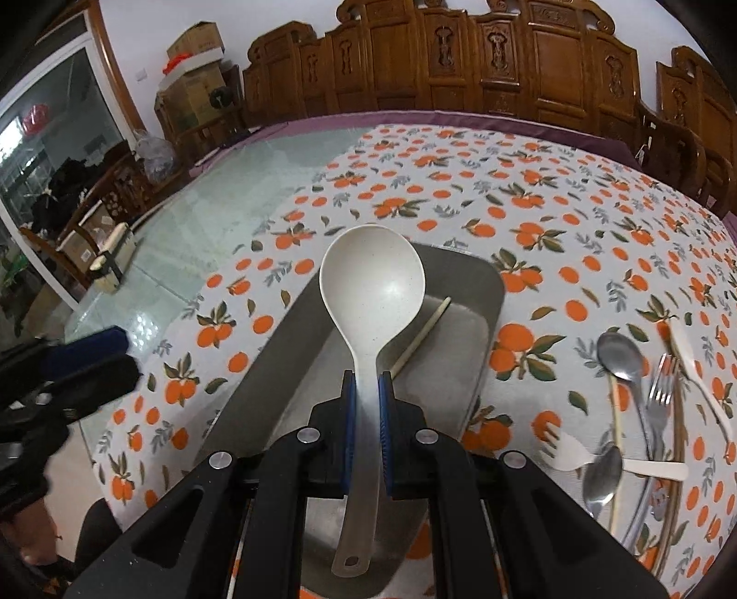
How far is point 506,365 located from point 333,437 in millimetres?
147

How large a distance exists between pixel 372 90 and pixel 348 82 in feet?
0.484

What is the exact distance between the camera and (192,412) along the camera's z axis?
0.206 meters

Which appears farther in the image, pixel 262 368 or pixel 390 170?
pixel 390 170

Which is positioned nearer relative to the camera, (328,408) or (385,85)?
(328,408)

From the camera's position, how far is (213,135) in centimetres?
131.0

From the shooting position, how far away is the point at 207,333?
0.849ft

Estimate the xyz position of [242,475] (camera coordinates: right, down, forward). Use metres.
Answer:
(-0.035, 0.046, 0.064)

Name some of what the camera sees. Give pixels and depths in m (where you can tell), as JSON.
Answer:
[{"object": "orange-patterned tablecloth", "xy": [530, 184], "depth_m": 0.306}, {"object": "metal fork", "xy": [661, 392]}, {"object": "metal spoon", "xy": [620, 350]}, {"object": "white ladle", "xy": [373, 281], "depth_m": 0.149}, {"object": "grey tray", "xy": [488, 285], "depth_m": 0.173}, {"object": "white plastic fork", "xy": [567, 454], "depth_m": 0.130}]

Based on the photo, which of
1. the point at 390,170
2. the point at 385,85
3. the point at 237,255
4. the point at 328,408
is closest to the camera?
the point at 328,408

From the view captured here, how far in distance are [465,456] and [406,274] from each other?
0.330 ft

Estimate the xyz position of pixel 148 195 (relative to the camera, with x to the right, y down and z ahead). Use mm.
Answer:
(-1165, -615, 1086)

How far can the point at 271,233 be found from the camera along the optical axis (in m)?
0.342

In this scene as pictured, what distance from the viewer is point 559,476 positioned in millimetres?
123

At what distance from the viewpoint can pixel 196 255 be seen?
37.5 cm

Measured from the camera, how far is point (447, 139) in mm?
435

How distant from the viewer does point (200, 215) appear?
1.561ft

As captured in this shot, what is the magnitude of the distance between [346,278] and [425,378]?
9.0 cm
